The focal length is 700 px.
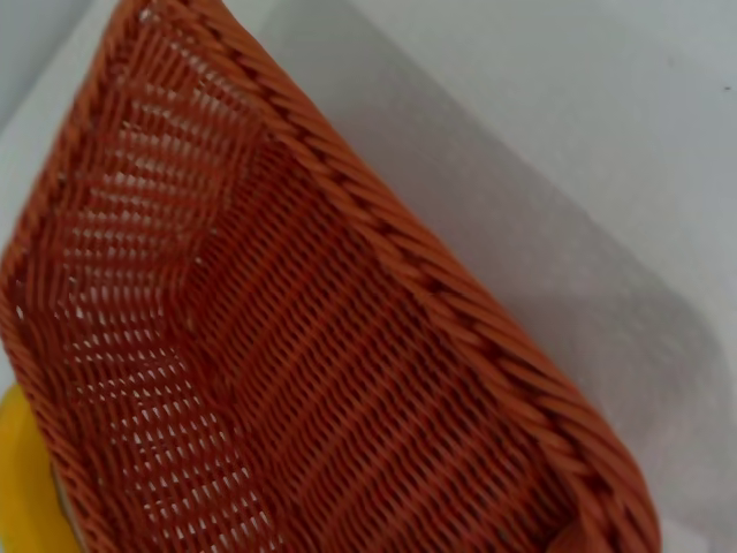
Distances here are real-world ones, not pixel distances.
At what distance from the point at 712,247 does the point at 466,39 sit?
13.2 cm

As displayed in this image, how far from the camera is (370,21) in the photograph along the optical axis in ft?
1.073

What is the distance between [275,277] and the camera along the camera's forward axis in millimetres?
354

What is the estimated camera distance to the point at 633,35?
0.253m

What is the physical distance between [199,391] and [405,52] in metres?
0.200

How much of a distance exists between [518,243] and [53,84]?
410 mm

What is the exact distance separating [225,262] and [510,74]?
0.182m

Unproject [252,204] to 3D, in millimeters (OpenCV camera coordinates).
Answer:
(-65, -39, 367)

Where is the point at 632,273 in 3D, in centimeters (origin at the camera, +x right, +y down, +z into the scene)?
(9.0, -0.2, 24.6)

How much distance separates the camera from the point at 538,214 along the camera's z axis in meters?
0.269

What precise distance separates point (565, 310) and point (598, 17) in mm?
109

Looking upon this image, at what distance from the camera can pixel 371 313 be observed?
0.314m

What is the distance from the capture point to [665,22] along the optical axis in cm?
24.6

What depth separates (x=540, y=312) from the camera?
26.5cm

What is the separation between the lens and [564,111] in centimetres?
26.6

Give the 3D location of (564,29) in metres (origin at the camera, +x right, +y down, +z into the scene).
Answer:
(0.072, -0.095, 0.269)

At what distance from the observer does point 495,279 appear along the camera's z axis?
0.278 metres

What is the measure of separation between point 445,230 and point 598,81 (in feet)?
0.272
